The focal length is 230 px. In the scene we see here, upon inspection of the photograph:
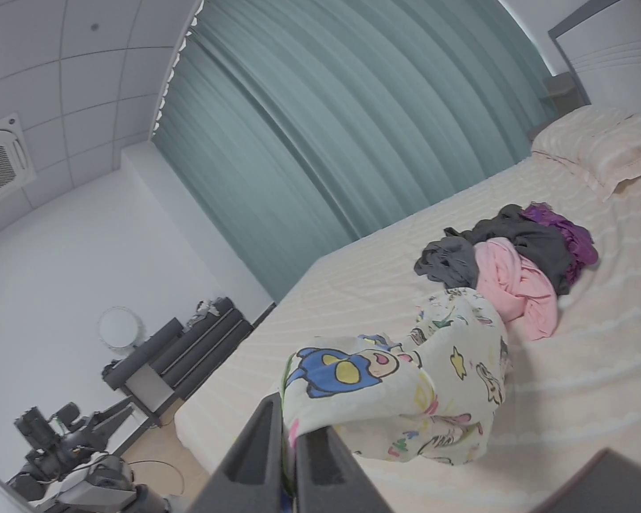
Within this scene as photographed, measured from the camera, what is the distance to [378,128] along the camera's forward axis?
56.45 inches

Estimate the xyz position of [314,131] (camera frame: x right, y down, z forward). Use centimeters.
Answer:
(-1.8, -94.0, 162.6)

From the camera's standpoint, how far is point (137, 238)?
2292 mm

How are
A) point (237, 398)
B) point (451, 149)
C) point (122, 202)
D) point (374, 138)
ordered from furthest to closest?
point (122, 202) → point (374, 138) → point (451, 149) → point (237, 398)

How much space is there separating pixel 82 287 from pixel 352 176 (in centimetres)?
298.0

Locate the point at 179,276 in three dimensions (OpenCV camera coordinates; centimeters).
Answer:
(-175.9, 22.5, 252.2)

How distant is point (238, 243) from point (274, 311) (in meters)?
1.638

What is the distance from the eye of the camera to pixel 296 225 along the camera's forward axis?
2186mm

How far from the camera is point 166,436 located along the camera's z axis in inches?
59.19

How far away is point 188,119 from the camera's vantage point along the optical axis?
203.6 centimetres

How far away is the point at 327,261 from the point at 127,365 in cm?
213.9

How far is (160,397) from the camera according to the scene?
70.50 inches

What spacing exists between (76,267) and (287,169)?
8.462 ft

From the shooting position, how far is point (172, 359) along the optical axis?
189.8 cm

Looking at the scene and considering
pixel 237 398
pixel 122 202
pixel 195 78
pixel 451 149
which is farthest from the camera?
pixel 122 202

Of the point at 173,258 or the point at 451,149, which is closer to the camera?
the point at 451,149

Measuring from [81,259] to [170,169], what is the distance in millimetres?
1606

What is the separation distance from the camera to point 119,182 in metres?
2.305

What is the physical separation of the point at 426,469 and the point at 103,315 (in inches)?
116.14

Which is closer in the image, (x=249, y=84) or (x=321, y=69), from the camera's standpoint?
(x=321, y=69)

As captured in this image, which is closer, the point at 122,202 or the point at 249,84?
the point at 249,84

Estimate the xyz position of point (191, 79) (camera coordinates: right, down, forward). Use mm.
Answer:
(-1196, -1823, 1748)

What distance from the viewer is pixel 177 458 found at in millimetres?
1213
